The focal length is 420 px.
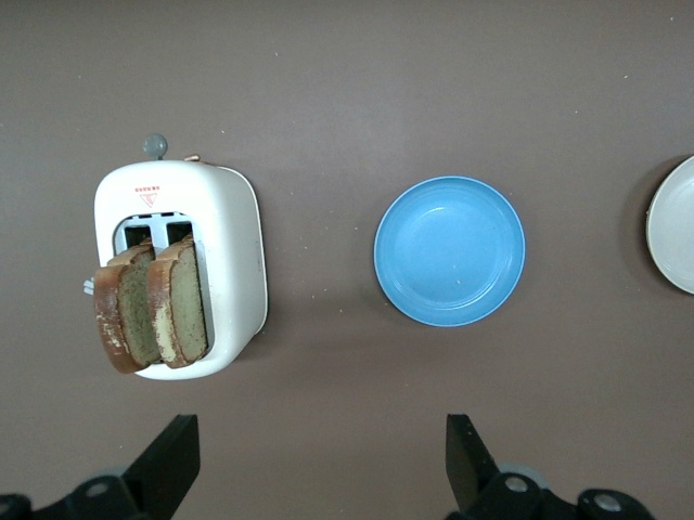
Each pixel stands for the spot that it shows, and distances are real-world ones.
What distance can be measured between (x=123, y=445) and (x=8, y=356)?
203mm

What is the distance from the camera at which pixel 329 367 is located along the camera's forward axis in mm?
592

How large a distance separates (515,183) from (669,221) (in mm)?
206

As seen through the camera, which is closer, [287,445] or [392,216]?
[392,216]

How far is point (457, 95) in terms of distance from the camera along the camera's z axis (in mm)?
542

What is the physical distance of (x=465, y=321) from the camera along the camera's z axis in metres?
0.56

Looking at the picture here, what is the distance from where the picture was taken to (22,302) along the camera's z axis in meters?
0.58

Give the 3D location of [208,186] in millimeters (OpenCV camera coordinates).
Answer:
(-138, -76, 409)

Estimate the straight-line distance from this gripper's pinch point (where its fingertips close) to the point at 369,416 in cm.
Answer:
46.6

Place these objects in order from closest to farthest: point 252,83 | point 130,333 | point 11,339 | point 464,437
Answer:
1. point 464,437
2. point 130,333
3. point 252,83
4. point 11,339

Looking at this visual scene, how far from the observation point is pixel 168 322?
34.8 cm

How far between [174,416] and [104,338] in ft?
1.00

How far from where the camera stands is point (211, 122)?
545 mm

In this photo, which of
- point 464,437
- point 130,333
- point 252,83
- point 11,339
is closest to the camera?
point 464,437

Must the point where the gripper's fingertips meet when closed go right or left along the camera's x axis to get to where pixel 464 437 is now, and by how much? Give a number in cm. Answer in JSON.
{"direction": "right", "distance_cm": 4.6}

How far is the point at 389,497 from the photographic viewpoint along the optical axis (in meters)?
0.62

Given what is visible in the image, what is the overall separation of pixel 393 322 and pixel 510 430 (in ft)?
0.78

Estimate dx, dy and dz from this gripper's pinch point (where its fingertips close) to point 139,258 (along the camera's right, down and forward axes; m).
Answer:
(-0.185, -0.068, 0.223)

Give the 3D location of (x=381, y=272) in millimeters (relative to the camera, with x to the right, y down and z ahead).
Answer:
(40, 11, 554)

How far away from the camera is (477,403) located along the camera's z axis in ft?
1.97

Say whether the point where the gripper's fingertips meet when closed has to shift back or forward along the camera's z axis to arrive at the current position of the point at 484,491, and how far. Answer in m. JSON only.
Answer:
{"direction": "back", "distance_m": 0.058}

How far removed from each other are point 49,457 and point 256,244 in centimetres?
45.3

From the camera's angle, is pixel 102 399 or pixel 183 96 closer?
pixel 183 96

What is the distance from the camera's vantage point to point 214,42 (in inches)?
20.93

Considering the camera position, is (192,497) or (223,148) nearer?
(223,148)

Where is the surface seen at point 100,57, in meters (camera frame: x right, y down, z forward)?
(-0.320, -0.265, 0.533)

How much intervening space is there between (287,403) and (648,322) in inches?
20.52
